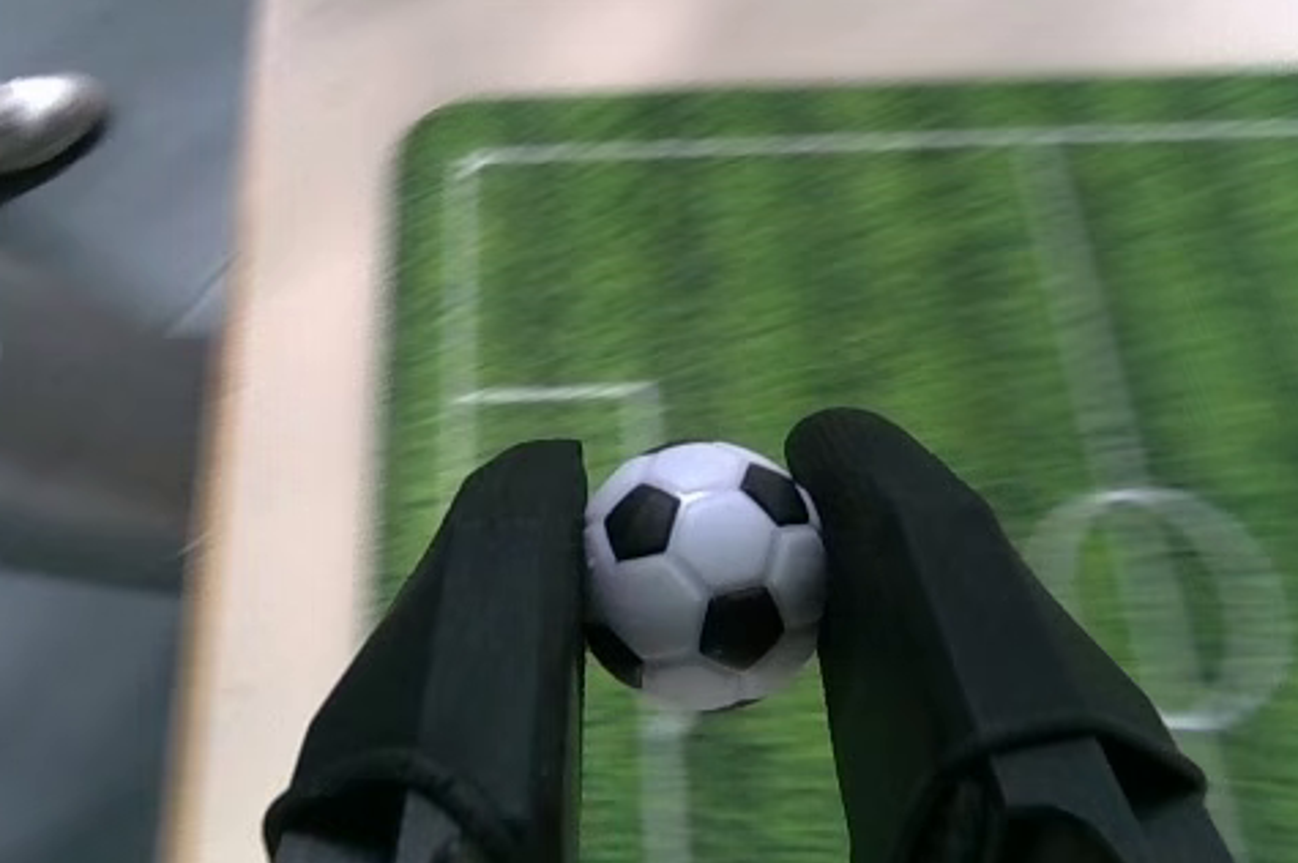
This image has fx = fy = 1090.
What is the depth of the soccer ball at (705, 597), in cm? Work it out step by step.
Actual size ≈ 2.2 cm
Edge pixels: (705, 443), (705, 711)
Apparent size = 711 − 443 = 268 px
Depth = focal length × actual size ÷ apparent size = 1090 × 2.2 ÷ 268 = 8.9 cm
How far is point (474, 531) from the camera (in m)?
0.076
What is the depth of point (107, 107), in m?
1.031
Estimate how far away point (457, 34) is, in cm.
22.0
